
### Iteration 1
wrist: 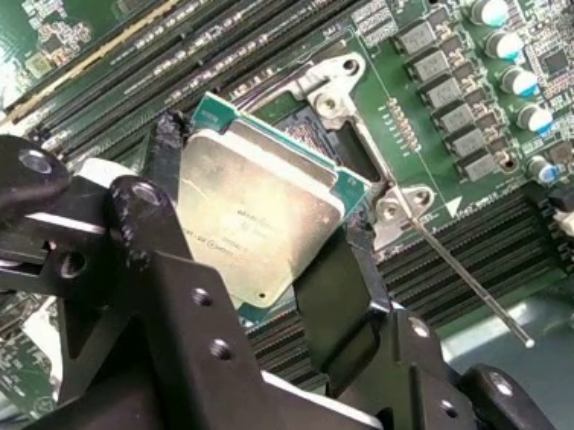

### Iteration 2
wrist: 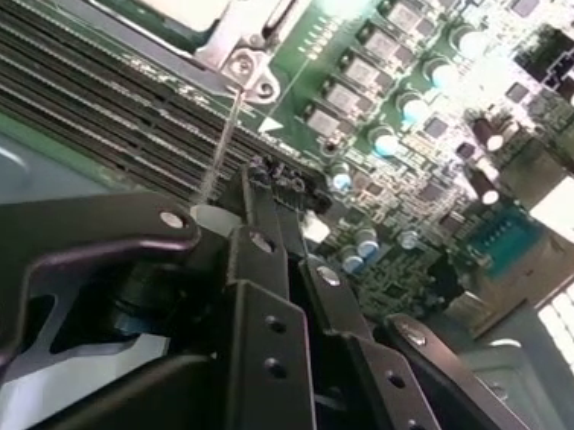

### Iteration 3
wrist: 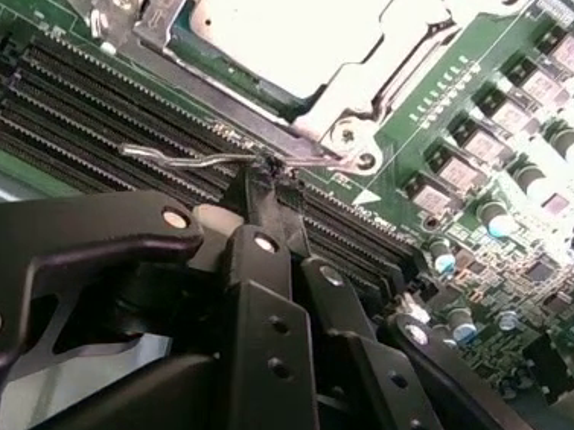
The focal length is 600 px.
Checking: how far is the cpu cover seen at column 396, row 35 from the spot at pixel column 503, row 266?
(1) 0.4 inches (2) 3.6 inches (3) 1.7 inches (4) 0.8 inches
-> (2) 3.6 inches
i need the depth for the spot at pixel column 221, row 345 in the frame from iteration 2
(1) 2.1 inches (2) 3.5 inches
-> (2) 3.5 inches
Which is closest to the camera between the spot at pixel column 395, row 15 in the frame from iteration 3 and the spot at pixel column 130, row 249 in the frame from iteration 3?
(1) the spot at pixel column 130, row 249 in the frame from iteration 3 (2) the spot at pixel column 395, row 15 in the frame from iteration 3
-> (1) the spot at pixel column 130, row 249 in the frame from iteration 3
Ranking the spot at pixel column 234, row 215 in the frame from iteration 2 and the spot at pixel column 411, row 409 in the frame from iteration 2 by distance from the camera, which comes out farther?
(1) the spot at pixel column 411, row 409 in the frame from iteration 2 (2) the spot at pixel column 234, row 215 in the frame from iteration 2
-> (2) the spot at pixel column 234, row 215 in the frame from iteration 2
